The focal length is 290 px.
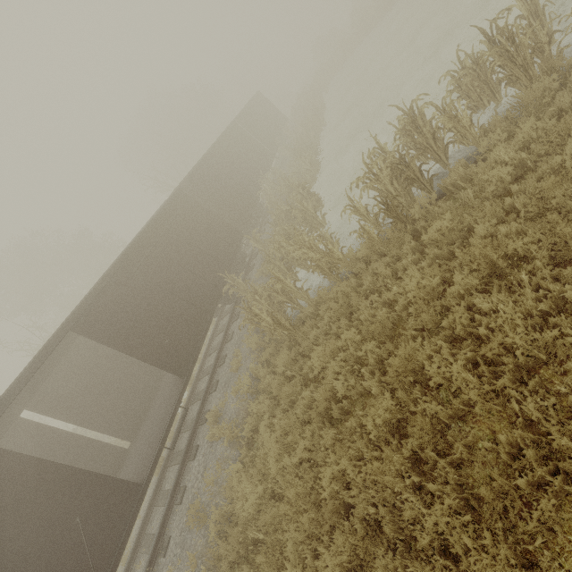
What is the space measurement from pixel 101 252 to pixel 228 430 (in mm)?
30166

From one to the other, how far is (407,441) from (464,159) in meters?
6.05

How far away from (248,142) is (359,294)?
56.0 ft

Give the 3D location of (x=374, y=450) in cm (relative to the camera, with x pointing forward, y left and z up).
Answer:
(439, -135, -253)

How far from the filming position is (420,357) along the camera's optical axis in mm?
4512

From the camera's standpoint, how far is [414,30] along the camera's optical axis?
17.3 meters

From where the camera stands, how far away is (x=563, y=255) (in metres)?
3.93

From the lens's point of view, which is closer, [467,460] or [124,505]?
[467,460]

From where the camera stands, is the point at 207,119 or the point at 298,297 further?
the point at 207,119

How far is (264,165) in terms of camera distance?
19.6m

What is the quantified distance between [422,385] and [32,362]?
8.69 m

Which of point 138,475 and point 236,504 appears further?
point 138,475

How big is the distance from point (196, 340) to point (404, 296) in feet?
23.0

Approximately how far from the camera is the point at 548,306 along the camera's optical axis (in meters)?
3.67

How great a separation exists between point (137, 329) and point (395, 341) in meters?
7.42

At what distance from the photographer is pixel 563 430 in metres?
2.96

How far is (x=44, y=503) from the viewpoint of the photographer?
582 centimetres

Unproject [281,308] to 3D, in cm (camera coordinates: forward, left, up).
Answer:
(1031, 18, -82)

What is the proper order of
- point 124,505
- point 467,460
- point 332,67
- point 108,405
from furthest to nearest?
point 332,67, point 108,405, point 124,505, point 467,460

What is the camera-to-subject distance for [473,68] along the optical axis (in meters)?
6.64

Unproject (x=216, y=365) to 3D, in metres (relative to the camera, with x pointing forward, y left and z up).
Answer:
(10.70, 2.59, -2.99)

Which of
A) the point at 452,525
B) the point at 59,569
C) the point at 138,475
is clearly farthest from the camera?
the point at 138,475

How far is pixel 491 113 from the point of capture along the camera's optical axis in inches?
282
